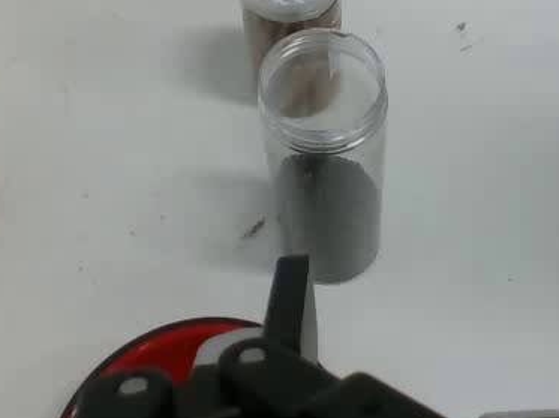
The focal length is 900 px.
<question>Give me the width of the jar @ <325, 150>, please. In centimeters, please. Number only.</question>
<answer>5.9</answer>
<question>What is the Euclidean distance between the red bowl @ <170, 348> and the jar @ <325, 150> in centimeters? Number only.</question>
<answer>15.0</answer>
